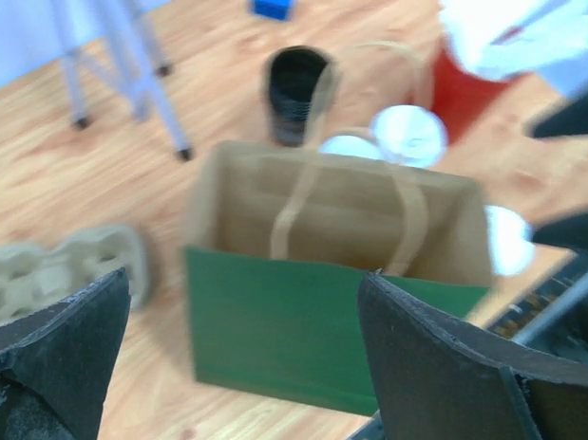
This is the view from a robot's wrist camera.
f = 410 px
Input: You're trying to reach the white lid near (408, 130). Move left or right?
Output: right
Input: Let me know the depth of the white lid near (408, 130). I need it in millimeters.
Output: 512
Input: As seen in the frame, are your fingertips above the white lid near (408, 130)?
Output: no
